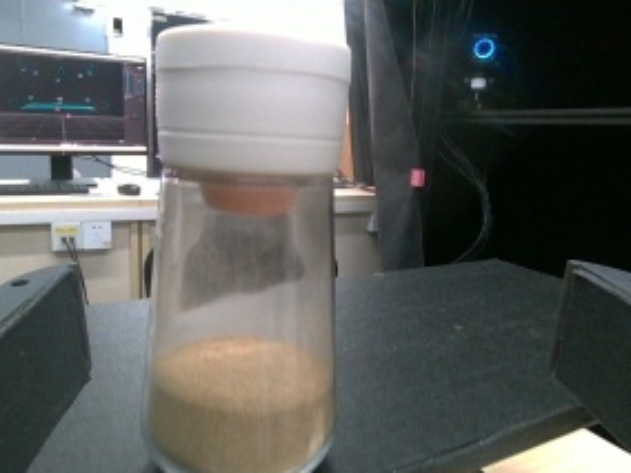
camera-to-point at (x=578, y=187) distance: 1.348m
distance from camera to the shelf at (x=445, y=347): 0.280m
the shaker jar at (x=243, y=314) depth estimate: 0.136m
